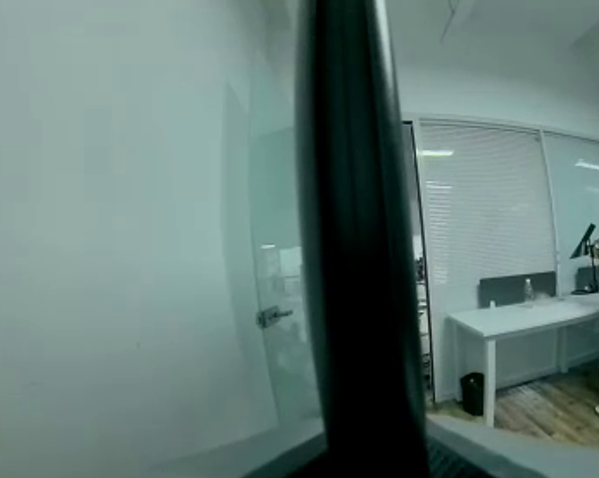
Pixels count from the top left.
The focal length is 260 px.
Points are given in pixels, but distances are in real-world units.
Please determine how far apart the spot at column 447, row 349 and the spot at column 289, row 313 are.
1.271 m.
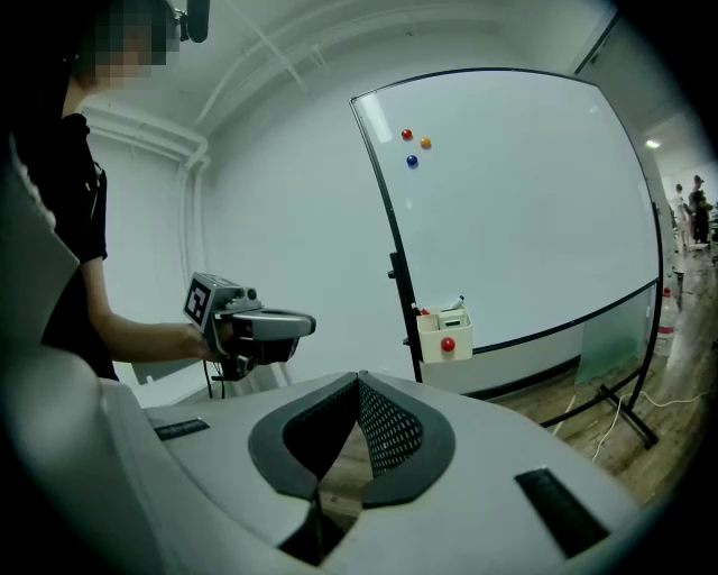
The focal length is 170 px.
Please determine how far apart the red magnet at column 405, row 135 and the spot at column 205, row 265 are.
1.883 m.
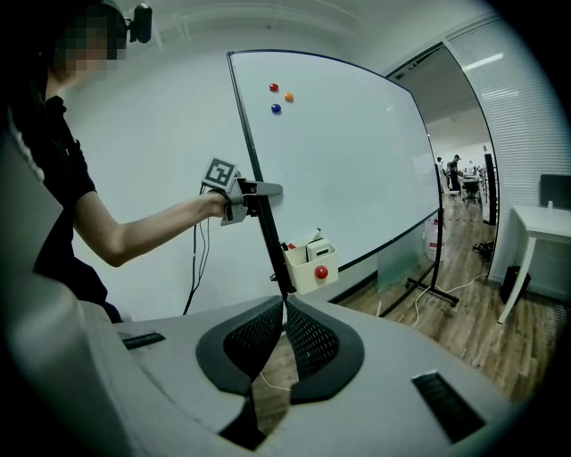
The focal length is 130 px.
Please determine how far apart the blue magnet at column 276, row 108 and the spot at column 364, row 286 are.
1.537 m.
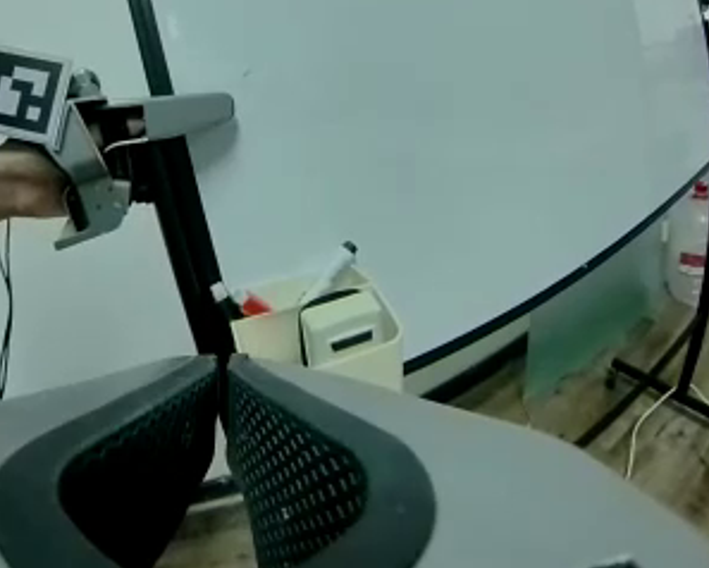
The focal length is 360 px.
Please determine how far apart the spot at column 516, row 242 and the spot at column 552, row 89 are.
0.176 m.
